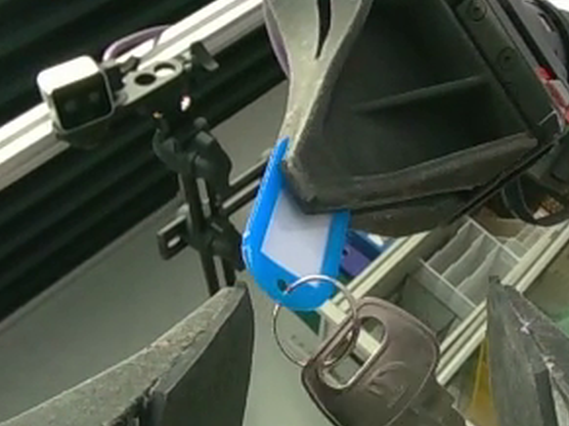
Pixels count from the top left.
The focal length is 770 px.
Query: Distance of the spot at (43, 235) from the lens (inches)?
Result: About 111.9 in.
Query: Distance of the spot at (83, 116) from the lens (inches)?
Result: About 23.5 in.
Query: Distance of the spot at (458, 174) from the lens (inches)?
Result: About 7.7 in.
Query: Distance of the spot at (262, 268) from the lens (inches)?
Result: About 6.0 in.
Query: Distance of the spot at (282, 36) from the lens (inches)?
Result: About 9.6 in.
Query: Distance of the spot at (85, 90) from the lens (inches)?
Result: About 23.2 in.
